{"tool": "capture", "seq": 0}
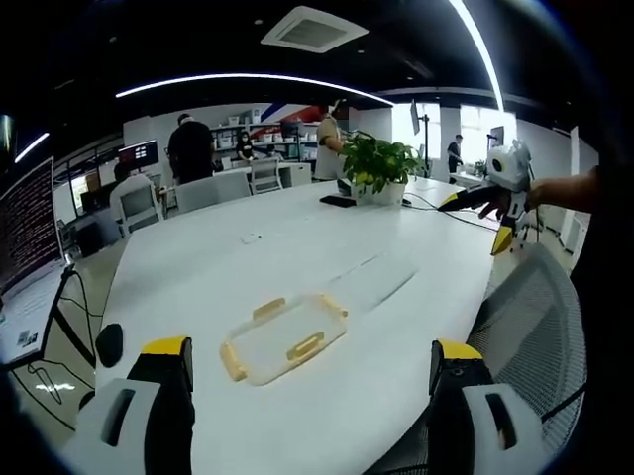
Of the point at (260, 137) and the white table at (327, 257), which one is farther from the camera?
point at (260, 137)

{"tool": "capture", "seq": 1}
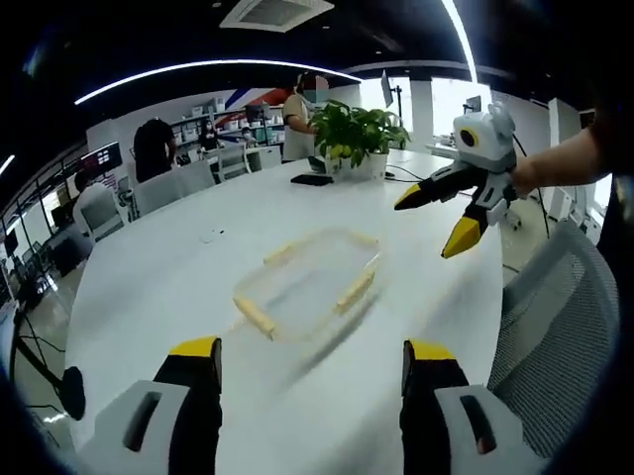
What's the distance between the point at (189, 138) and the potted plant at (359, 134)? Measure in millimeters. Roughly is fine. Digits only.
5643

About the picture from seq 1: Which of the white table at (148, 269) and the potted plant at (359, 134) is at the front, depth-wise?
white table

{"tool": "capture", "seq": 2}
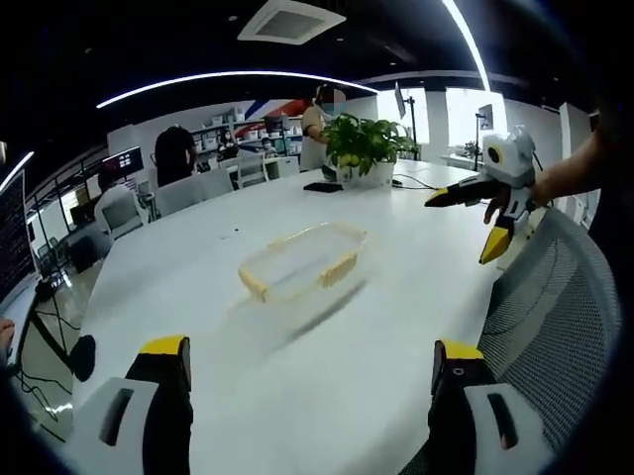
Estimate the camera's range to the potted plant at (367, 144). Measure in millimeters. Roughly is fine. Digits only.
729

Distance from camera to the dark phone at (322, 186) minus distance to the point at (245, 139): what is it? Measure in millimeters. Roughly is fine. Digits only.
-4489

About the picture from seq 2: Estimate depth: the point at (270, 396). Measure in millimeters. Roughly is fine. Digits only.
168

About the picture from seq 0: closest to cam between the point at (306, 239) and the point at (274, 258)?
point at (274, 258)

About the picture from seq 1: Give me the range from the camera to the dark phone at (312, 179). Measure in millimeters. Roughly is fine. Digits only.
799

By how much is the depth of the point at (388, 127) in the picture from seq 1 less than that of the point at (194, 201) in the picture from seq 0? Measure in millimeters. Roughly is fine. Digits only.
388

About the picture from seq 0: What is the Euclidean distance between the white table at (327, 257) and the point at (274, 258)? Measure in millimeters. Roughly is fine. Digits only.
128

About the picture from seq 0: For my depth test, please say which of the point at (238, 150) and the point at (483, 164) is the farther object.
point at (238, 150)

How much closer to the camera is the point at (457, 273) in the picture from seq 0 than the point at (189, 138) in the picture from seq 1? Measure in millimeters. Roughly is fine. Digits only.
3928

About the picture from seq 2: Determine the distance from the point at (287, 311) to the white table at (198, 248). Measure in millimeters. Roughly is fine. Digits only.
341

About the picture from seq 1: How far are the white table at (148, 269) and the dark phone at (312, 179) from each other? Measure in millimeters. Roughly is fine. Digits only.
651

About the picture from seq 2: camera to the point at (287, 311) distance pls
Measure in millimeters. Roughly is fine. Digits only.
275

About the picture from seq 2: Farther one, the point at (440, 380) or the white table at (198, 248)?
white table at (198, 248)

